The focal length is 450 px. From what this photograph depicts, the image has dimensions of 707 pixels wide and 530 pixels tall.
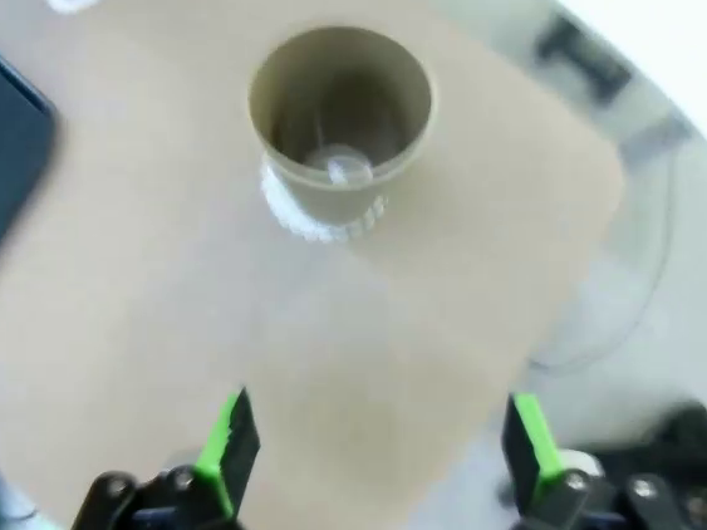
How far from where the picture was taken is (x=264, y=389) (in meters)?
0.332

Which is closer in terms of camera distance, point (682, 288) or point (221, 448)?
point (221, 448)

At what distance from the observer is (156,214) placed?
0.341m

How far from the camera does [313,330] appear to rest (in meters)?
0.338

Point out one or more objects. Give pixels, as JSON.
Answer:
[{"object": "cup", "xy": [340, 124]}]

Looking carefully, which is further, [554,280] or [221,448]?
[554,280]

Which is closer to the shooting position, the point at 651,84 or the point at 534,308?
the point at 534,308

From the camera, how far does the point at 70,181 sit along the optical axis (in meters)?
0.341

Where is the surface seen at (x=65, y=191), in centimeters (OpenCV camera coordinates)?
(-25.3, -6.5, 34.0)

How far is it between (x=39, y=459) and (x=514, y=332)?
1.420ft

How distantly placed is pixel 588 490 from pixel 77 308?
0.377 m

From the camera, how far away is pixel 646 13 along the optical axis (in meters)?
0.399

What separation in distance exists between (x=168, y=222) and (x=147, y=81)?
0.447ft

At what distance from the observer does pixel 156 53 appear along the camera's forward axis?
35.8 cm

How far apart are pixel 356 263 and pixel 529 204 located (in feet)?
0.498

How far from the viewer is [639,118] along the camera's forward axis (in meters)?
1.292

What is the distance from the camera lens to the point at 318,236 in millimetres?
344

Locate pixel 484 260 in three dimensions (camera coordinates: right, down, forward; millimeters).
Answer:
(103, -4, 348)
